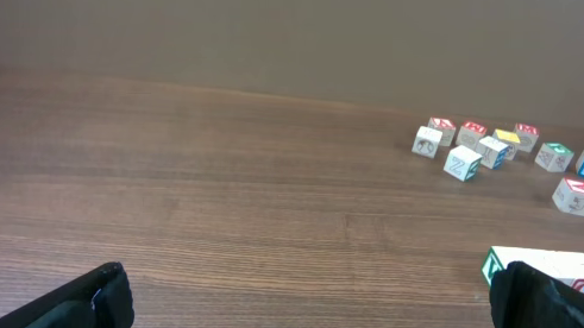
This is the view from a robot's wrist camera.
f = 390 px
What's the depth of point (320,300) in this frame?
It's about 302 mm away.

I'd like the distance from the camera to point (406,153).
Approximately 506 mm.

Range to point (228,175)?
Point (228,175) sits about 427 mm away.

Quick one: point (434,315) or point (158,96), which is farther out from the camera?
Point (158,96) is deeper.

